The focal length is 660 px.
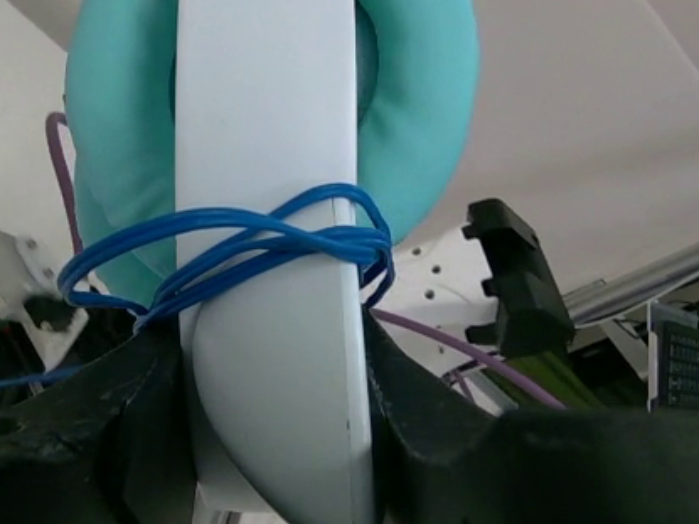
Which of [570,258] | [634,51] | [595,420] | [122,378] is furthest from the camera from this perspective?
[570,258]

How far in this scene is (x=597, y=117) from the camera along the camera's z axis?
2.645ft

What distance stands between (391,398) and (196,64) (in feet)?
0.193

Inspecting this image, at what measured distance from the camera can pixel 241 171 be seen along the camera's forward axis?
101 mm

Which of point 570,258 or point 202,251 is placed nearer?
point 202,251

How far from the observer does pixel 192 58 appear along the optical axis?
10.2cm

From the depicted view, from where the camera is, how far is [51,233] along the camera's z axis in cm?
68.8

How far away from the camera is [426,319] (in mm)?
491

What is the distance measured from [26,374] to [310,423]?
0.312 m

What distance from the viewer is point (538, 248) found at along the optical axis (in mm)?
544

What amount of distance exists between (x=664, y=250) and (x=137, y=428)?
952mm

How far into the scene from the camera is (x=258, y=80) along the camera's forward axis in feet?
0.335

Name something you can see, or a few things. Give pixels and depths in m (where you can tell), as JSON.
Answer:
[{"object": "teal cups", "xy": [425, 42], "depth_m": 0.124}, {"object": "blue cable", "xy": [223, 253]}]

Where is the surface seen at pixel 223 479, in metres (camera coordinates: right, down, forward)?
(-0.021, 0.037, 0.112)

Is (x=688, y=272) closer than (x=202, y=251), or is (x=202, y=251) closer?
(x=202, y=251)

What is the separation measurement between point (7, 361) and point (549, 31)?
65.0 cm

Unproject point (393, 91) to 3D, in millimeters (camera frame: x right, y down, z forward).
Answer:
(8, -32, 125)

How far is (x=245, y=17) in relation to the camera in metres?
0.103
